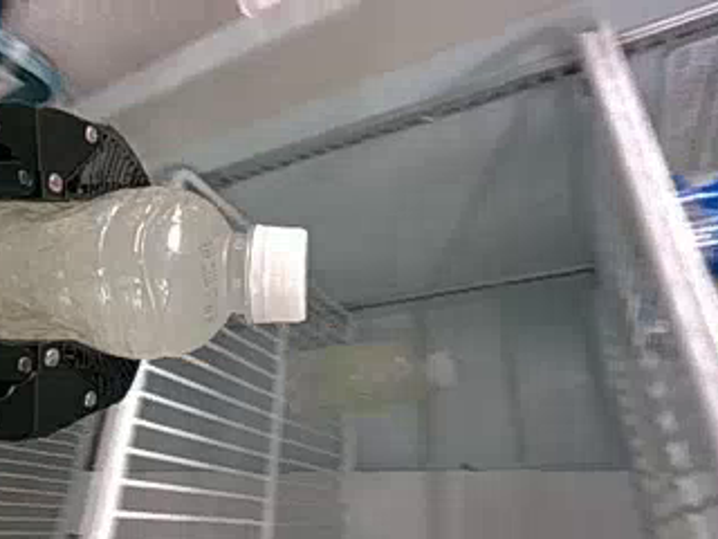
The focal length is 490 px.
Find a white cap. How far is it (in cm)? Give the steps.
Position in the image: (277, 241)
Edge pixels: (278, 227), (278, 322)
Size in pixels = 322 - 227 = 95 px
True size ≈ 3.0 cm
Depth = focal length × true size / size in pixels = 490 × 3.0 / 95 = 15.5 cm
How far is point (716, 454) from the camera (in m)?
0.153
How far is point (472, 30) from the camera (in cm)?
27.0
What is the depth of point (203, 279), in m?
0.147
